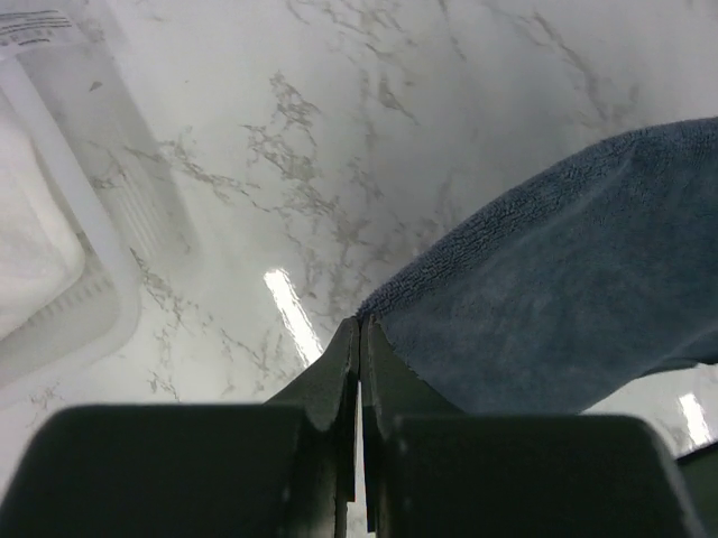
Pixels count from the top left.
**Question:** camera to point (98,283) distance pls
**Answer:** 37.2 cm

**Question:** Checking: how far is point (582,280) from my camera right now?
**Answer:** 20.2 cm

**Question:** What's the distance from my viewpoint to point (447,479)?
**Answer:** 3.1 cm

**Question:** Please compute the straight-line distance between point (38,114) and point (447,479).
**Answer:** 33.6 cm

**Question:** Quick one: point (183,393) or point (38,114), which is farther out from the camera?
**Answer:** Point (183,393)

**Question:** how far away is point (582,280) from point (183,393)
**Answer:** 35.2 cm

